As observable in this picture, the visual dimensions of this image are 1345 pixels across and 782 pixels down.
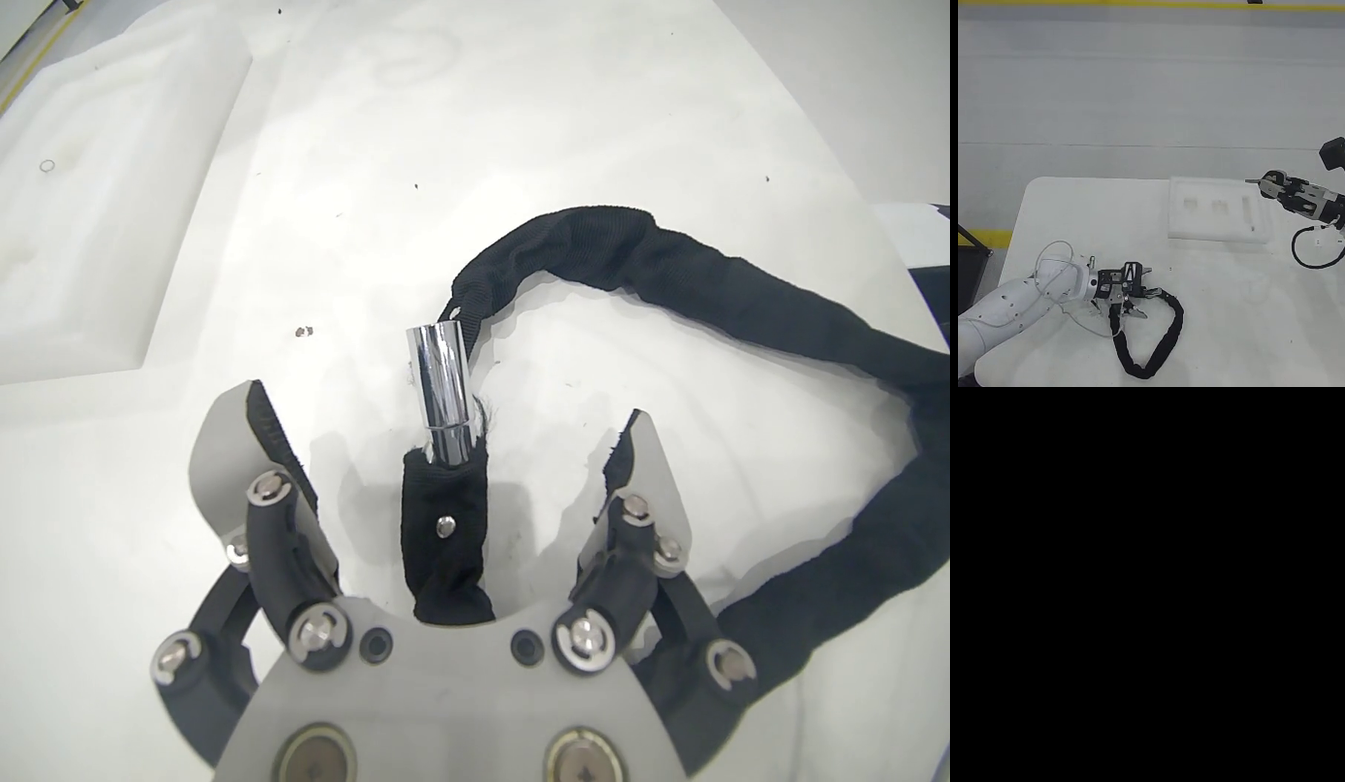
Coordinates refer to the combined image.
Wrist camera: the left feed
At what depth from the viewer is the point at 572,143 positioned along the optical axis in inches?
7.63

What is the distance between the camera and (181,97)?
8.50 inches

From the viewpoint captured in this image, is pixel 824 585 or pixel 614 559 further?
pixel 824 585

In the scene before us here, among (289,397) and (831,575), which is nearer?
(831,575)

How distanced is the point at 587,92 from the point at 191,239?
0.260 metres

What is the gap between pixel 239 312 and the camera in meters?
0.184

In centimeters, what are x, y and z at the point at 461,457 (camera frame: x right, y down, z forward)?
(0.3, 1.9, 11.7)

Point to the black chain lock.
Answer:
(744, 310)

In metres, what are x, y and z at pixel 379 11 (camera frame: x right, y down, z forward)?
(-0.064, -0.331, 0.280)

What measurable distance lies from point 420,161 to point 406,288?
9.2 centimetres

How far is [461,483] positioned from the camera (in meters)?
0.117

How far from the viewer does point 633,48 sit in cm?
21.8

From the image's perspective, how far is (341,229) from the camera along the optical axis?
7.63 inches

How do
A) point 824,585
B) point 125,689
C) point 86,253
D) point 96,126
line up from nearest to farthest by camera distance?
point 824,585
point 125,689
point 86,253
point 96,126

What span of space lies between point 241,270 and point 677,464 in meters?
0.233

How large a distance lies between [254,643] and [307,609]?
9.7 cm

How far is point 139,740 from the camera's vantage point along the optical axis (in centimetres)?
11.9

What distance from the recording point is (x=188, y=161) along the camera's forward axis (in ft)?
0.718
